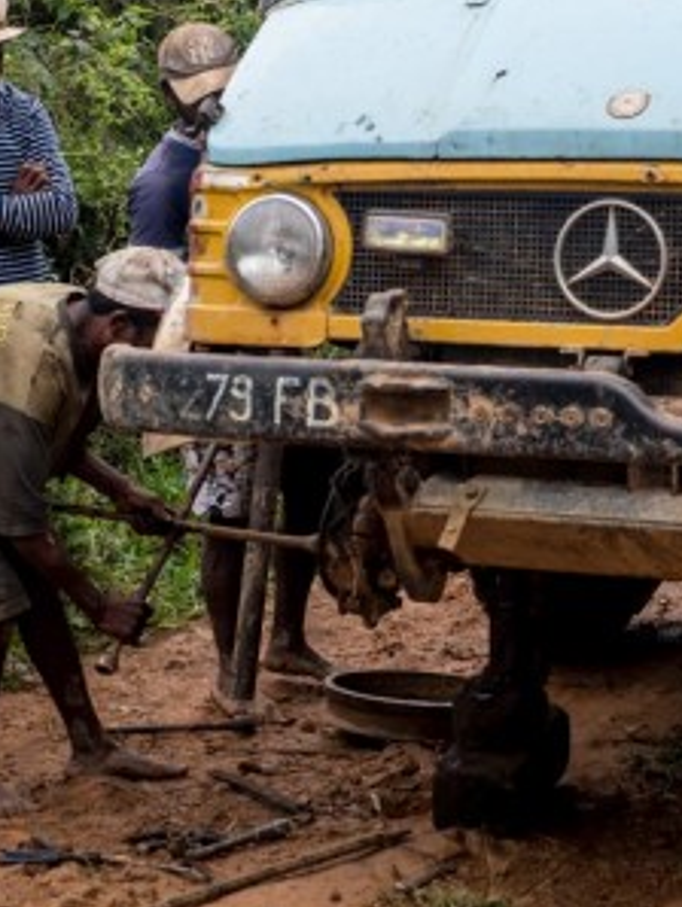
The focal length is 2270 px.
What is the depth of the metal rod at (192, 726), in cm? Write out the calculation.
Edge pixels: (107, 728), (258, 725)
Actual size: about 38.7 cm
Apparent size = sqrt((258 - 107)^2 + (728 - 725)^2) = 151 px
Distance = focal length * actual size / apparent size = 2270 * 38.7 / 151 = 581.8 cm
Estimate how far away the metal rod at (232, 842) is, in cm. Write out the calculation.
Edge pixels: (184, 860), (294, 822)
Actual size: about 25.3 cm
Apparent size = sqrt((294 - 184)^2 + (860 - 822)^2) = 116 px
Distance = focal length * actual size / apparent size = 2270 * 25.3 / 116 = 495.1 cm
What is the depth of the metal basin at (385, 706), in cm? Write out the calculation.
Edge pixels: (322, 690), (457, 700)
Actual size: about 33.8 cm
Apparent size = sqrt((457 - 322)^2 + (700 - 690)^2) = 135 px
Distance = focal length * actual size / apparent size = 2270 * 33.8 / 135 = 568.3 cm
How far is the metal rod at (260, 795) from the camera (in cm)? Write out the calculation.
Edge pixels: (211, 770), (307, 815)
Actual size: about 24.5 cm
Apparent size = sqrt((307 - 211)^2 + (815 - 770)^2) = 106 px
Distance = focal length * actual size / apparent size = 2270 * 24.5 / 106 = 524.7 cm
